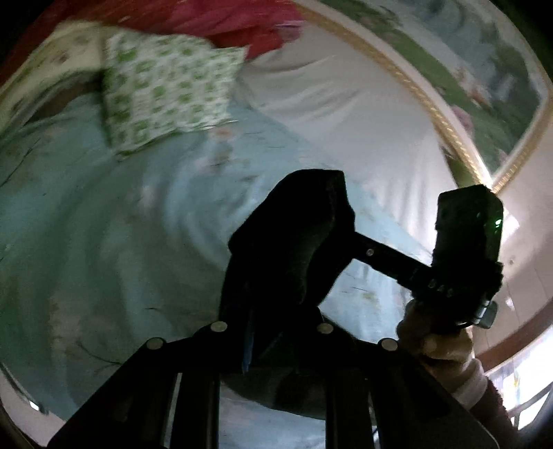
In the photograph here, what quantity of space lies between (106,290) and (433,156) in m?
0.847

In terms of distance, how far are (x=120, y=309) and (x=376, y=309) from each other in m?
0.473

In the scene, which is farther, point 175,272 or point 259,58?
point 259,58

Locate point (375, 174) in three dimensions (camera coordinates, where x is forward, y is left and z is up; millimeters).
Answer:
(605, -328, 185)

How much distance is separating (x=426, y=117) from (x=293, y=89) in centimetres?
43.4

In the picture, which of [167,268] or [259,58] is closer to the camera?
[167,268]

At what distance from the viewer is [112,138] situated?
0.839 feet

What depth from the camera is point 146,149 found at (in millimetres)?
309

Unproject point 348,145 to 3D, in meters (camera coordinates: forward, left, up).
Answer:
(0.569, -0.228, 0.259)

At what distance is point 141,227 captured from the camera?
0.237m

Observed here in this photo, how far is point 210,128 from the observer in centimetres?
45.1

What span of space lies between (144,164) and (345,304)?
16.90 inches

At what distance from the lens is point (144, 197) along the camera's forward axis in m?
0.255

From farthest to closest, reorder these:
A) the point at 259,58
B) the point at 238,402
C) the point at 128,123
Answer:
the point at 259,58, the point at 128,123, the point at 238,402

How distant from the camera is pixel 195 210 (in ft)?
1.015

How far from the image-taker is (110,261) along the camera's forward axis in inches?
7.49

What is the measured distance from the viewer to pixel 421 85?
503 millimetres

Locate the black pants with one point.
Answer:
[294,249]
